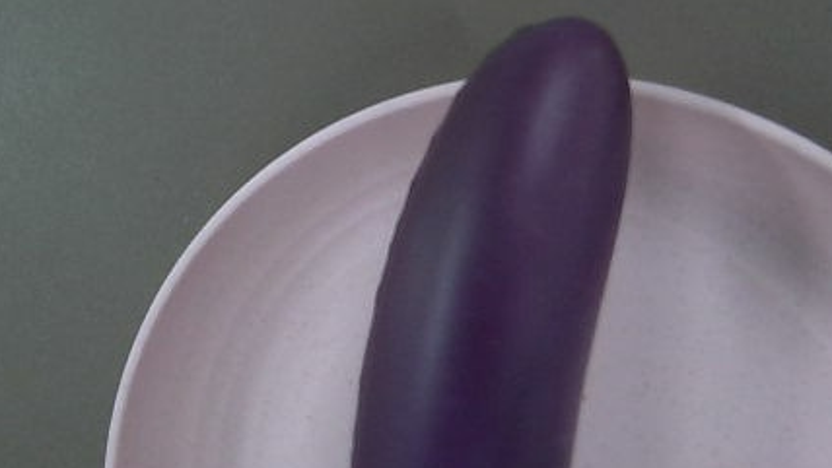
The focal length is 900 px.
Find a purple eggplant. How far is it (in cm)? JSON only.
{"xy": [488, 294], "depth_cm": 14.9}
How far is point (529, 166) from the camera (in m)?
0.152
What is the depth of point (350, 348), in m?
0.213
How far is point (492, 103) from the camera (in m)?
0.159
